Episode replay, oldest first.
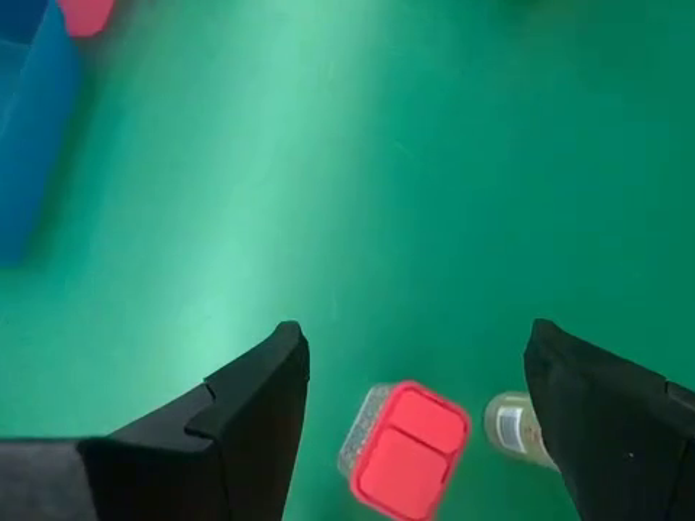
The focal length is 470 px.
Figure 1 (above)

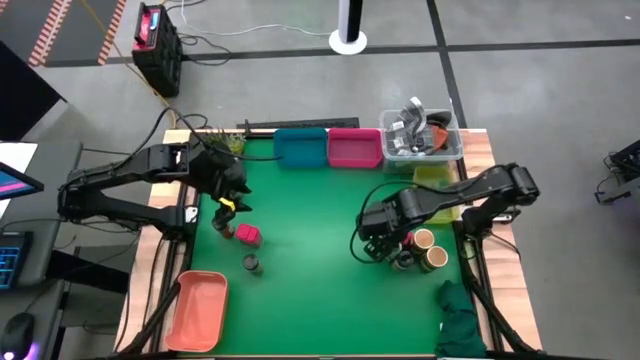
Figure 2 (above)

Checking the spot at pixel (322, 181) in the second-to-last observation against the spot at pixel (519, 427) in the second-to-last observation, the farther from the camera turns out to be the spot at pixel (322, 181) in the second-to-last observation.
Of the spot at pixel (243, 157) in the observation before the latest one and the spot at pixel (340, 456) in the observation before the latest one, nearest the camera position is the spot at pixel (340, 456) in the observation before the latest one.
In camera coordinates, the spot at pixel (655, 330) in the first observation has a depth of 37 cm.
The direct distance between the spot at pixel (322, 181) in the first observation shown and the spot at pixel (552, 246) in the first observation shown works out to 19 cm.
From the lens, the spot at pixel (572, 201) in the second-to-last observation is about 39 cm away.
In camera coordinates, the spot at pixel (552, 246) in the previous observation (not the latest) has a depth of 38 cm.
